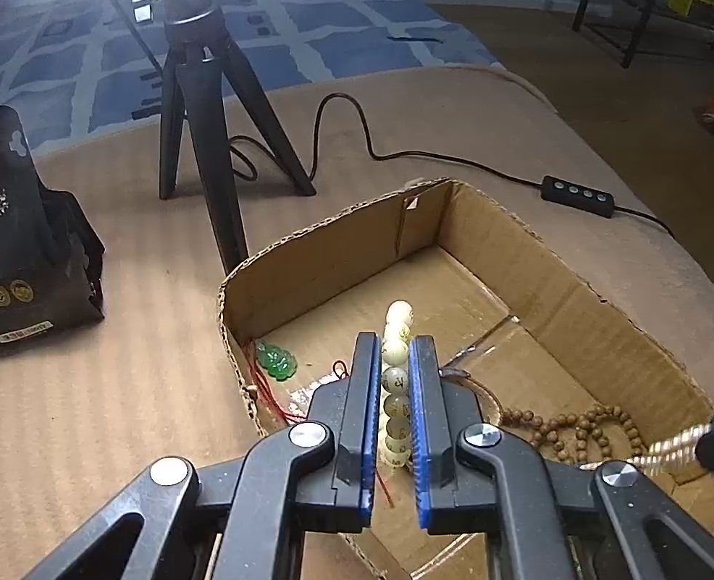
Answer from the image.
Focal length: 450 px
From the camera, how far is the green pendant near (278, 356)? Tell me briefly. Measured from the camera, the green pendant near (278, 356) is 25.0cm away.
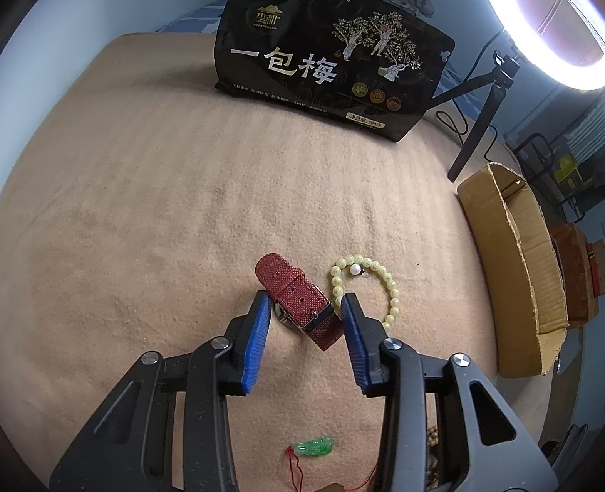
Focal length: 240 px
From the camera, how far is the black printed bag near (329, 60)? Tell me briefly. Measured from the camera, the black printed bag near (329, 60) is 18.4cm away.
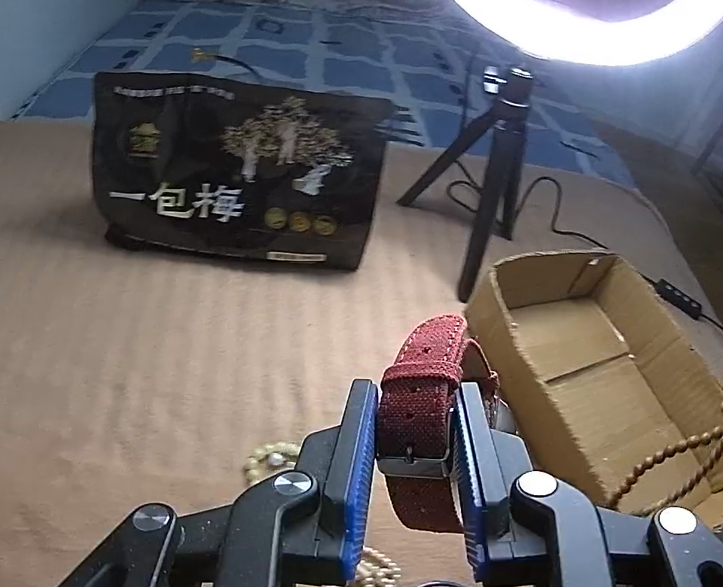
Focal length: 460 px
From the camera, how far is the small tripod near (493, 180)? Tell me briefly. Measured from the camera, the small tripod near (493, 180) is 36.9cm away.
